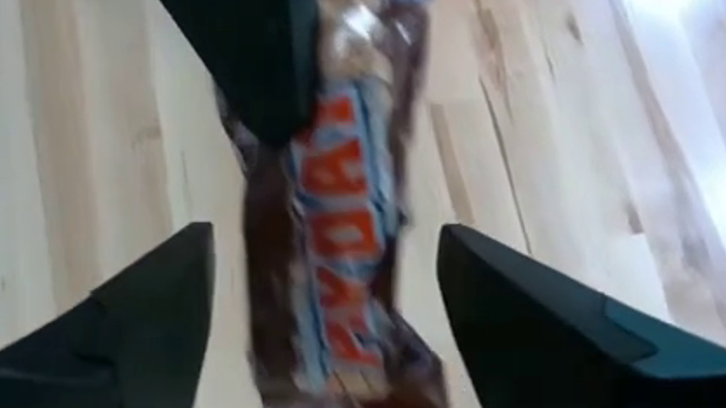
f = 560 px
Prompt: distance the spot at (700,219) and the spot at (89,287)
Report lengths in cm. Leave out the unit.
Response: 40.9

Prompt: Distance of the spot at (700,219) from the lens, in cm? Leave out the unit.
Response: 42.6

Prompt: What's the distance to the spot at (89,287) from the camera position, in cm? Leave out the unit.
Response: 31.3

